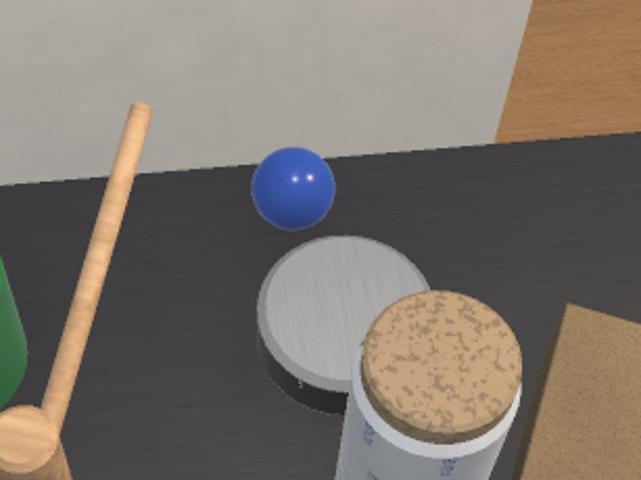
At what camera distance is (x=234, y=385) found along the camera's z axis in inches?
26.06

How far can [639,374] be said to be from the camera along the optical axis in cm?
61.4

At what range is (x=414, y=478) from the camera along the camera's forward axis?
531mm

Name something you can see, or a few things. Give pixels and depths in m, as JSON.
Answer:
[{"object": "jar", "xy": [426, 416], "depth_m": 0.497}, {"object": "can", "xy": [326, 314], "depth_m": 0.645}]

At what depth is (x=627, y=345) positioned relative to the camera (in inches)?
24.47

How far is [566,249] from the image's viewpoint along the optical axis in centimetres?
71.2

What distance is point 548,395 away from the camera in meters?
0.61

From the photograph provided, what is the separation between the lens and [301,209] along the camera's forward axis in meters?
0.68
